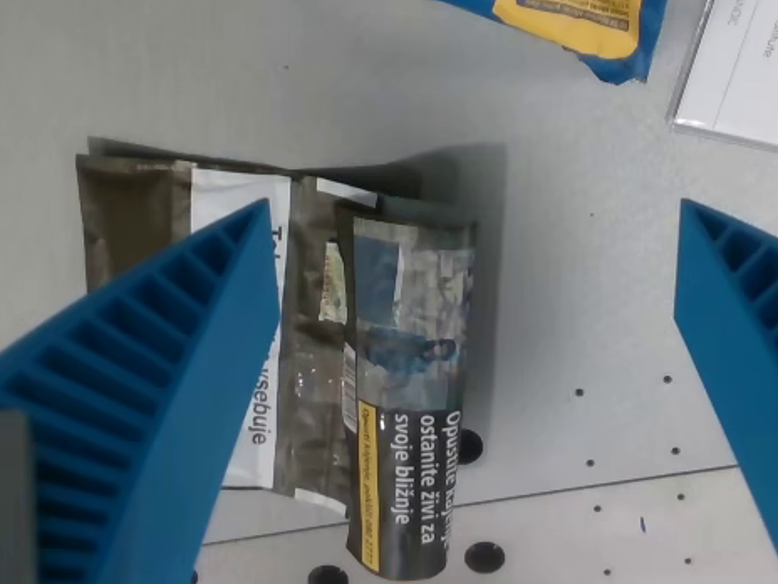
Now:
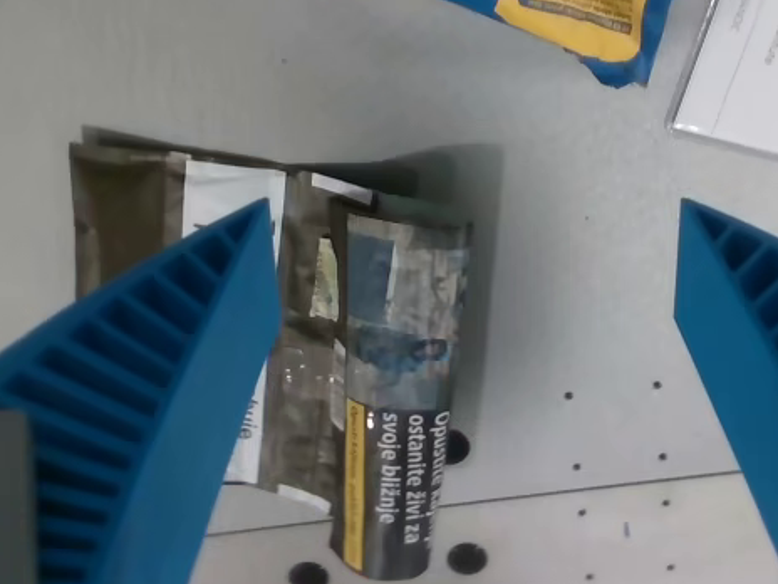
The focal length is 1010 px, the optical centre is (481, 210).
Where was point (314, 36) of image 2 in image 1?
[315, 41]
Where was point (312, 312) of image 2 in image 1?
[321, 316]
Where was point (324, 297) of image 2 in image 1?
[332, 301]
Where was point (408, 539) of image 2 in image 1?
[424, 539]
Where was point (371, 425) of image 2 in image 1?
[383, 426]
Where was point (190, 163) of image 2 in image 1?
[195, 171]
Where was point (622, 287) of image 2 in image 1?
[629, 283]
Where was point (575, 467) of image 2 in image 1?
[589, 463]
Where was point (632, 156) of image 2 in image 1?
[635, 152]
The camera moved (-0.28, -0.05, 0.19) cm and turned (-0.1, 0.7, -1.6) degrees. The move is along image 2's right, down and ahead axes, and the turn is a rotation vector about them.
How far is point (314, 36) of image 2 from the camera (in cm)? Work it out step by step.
Match in image 1: (315, 41)
Lens distortion: small
Corrected for the turn = (315, 41) rotated by (0.1, -0.7, 1.6) degrees = (307, 34)
Shift in x = 307 − 314 = -7 px, too small to triangulate
Depth by eye ≈ 35.0 cm
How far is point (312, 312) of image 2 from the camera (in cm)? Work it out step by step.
Match in image 1: (321, 316)
Lens distortion: small
Corrected for the turn = (321, 316) rotated by (0.1, -0.7, 1.6) degrees = (305, 310)
Shift in x = 305 − 312 = -7 px, too small to triangulate
Depth by eye ≈ 38.7 cm
